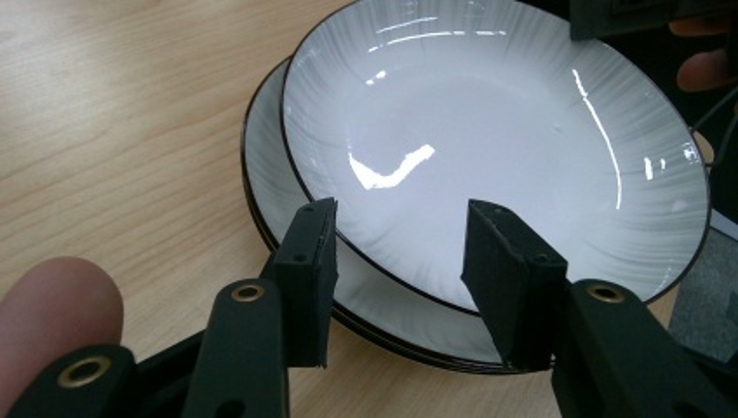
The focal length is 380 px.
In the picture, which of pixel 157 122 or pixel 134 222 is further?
pixel 157 122

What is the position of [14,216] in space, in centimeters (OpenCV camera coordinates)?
(-13.8, 0.3, 14.7)

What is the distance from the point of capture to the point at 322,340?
0.077 meters

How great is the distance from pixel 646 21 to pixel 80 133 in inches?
10.75

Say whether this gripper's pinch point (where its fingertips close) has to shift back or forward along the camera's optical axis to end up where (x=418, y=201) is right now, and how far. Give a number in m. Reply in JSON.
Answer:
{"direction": "forward", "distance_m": 0.062}

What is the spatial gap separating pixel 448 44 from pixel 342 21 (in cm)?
6.5

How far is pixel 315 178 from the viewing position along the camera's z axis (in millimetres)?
160

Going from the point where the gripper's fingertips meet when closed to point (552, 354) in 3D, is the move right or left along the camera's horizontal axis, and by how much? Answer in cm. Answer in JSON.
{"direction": "right", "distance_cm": 2.7}

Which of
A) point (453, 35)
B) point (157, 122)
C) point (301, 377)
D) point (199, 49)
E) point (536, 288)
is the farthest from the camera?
point (199, 49)

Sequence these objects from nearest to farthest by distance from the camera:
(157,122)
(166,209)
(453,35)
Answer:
(166,209) → (157,122) → (453,35)

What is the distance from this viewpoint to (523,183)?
192mm

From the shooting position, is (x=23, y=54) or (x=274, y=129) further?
(x=23, y=54)

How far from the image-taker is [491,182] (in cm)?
19.0

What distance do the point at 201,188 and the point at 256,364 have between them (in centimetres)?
13.9

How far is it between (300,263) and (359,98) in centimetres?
13.9

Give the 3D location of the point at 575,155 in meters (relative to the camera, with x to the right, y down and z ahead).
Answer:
(0.109, -0.028, 0.199)

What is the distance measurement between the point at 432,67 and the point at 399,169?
0.228 ft

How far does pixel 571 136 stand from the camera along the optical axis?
203 millimetres

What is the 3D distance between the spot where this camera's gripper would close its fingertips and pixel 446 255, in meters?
0.055

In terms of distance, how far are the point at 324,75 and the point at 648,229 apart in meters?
0.162

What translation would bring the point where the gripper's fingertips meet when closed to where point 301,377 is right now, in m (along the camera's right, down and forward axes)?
(-0.034, 0.054, 0.023)

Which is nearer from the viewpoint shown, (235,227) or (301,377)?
(301,377)

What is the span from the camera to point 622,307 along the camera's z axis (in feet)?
0.207

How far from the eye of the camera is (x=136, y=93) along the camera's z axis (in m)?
0.199

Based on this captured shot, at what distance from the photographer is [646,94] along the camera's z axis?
186 mm

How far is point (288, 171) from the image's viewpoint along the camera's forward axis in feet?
0.467

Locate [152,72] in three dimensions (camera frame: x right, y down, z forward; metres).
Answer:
(-0.122, -0.077, 0.210)
